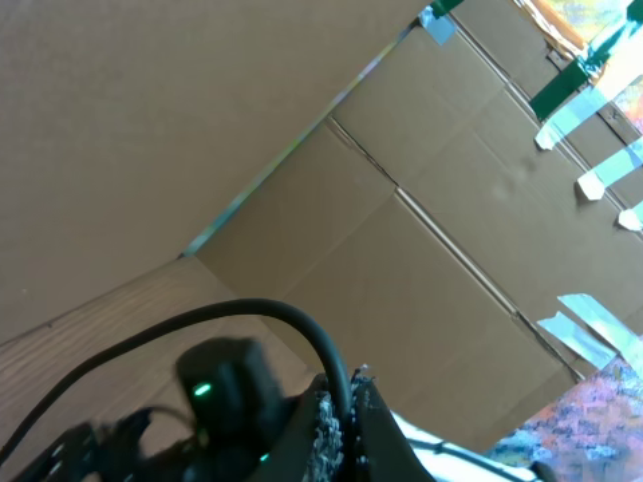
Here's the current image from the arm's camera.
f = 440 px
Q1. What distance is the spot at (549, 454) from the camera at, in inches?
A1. roughly 38.5 in

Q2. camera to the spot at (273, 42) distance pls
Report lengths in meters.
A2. roughly 0.416 m

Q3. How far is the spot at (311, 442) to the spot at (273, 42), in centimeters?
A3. roughly 41.7 cm

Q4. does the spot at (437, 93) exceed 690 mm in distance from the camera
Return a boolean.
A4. true

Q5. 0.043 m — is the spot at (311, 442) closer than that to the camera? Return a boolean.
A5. false

